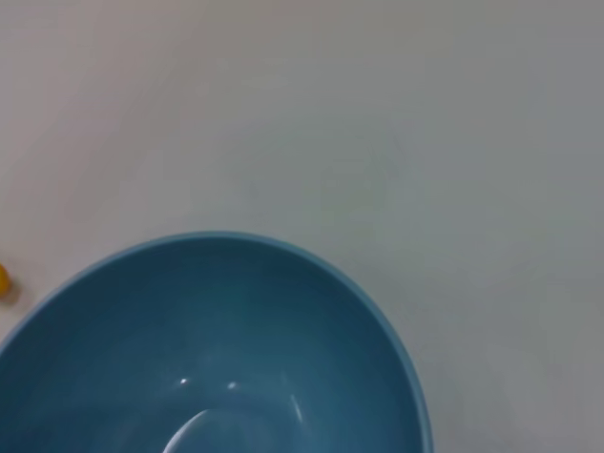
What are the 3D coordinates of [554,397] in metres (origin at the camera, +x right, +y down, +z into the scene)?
(0.101, 0.068, 0.232)

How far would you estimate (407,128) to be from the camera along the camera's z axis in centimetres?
32.4

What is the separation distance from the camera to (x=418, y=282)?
26.9cm

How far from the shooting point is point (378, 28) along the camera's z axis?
376 millimetres

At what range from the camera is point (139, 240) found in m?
0.304

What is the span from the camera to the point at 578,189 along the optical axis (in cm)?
28.6

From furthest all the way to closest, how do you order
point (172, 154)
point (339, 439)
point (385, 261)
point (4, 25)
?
1. point (4, 25)
2. point (172, 154)
3. point (385, 261)
4. point (339, 439)

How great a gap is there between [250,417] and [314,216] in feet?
0.346

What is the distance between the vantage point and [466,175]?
301 mm

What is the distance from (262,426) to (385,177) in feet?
0.464

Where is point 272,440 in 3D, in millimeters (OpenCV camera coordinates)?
(-12, 87, 235)

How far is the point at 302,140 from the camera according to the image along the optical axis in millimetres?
330

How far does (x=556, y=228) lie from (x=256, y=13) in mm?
247

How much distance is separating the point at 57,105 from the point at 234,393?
0.768 feet

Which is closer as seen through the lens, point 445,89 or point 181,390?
point 181,390

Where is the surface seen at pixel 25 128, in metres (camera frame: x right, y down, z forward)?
(-0.173, -0.061, 0.367)

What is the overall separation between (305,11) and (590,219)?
23.0cm

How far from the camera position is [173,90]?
0.369 metres

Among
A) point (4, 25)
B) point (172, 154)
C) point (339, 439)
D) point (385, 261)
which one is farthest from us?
point (4, 25)

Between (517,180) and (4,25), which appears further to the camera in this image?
(4,25)

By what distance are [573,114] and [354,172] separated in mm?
123

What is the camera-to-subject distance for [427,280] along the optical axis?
0.269 metres
